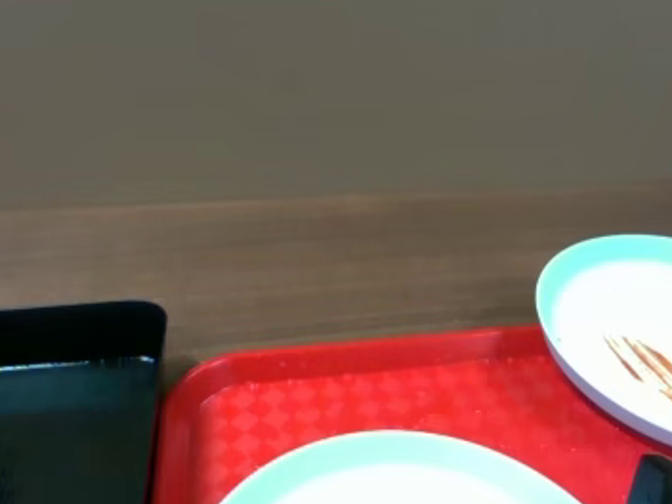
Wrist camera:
Dragging the black tray at pixel (37,377) to the right in the image: away from the centre or toward the centre?
Toward the centre.
Suppose a robot drags the black tray at pixel (37,377) a little to the right. Relative to the image, is that away from the centre or toward the centre?
Toward the centre.
